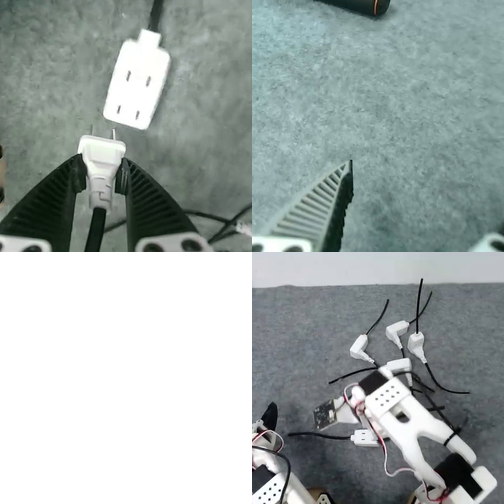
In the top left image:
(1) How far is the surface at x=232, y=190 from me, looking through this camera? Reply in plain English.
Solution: That's 19.9cm.
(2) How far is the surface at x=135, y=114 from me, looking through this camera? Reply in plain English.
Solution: Maybe 15.1cm.
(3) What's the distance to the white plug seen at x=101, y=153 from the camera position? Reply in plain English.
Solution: I'd say 12.7cm.
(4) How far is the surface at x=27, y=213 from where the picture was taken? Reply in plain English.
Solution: Somewhere near 8.6cm.
